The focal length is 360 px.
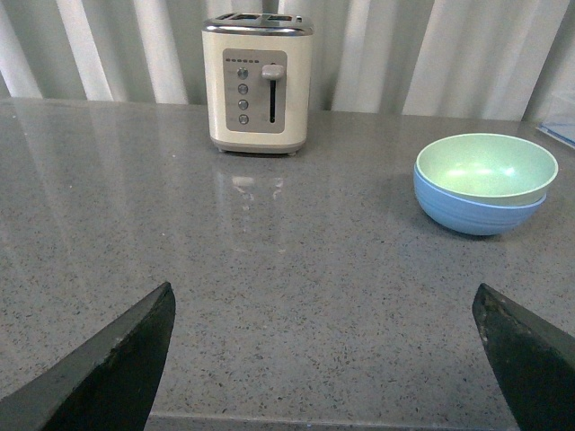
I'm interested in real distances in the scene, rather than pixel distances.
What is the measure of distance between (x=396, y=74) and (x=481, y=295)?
75.8 centimetres

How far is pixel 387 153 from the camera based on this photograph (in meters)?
0.590

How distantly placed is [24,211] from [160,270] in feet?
0.687

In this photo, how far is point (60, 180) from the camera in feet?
1.552

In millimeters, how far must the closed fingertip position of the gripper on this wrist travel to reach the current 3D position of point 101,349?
55

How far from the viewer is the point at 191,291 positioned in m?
0.302

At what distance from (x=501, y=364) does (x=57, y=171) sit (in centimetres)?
56.1

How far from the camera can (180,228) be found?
38.3 cm

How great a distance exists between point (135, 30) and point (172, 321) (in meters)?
0.799

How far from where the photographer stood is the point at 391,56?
2.387 feet

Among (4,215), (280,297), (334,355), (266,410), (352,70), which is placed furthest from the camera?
(352,70)

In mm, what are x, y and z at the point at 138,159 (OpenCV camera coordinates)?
(-224, -93, 538)

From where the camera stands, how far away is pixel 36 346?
0.823 ft

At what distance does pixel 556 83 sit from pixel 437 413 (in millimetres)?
810

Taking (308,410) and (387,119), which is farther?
(387,119)

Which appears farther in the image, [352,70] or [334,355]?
[352,70]

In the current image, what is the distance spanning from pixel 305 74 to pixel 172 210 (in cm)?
25.3

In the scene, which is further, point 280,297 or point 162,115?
point 162,115

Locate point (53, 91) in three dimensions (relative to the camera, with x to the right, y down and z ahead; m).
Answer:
(-0.532, -0.295, 0.807)

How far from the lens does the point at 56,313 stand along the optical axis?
0.277m

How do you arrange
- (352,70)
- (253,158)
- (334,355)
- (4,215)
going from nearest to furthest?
(334,355) → (4,215) → (253,158) → (352,70)

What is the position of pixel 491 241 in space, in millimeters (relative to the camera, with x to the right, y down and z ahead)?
(218, 22, 379)

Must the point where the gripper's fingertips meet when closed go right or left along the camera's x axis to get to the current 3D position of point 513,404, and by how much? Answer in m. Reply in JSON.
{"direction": "right", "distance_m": 0.046}

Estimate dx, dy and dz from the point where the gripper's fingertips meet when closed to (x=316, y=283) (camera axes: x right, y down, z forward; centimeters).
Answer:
(1.7, 3.4, 21.4)

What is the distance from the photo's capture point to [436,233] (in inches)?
15.38

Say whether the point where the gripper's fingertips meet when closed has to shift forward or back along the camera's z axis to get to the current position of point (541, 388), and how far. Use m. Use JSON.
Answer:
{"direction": "back", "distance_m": 0.024}

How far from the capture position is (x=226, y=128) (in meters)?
0.515
